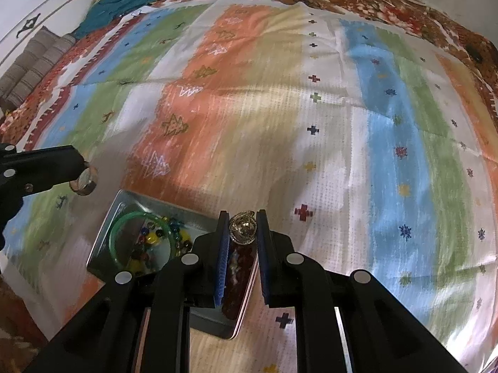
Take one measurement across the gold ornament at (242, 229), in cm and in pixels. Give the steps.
Actual size ~ 1.9 cm
Opposite edges: (242, 211), (242, 245)
Size in pixels = 245 - 211 = 34 px
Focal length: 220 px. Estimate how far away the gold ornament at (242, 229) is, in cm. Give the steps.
Distance from the camera = focal length * actual size / size in pixels = 220 * 1.9 / 34 = 12.3 cm
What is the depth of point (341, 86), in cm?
31.4
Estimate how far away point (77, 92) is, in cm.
35.7
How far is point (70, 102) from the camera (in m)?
0.348
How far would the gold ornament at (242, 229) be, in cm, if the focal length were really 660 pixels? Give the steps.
Distance from the camera = focal length * actual size / size in pixels = 660 * 1.9 / 34 = 36.9 cm
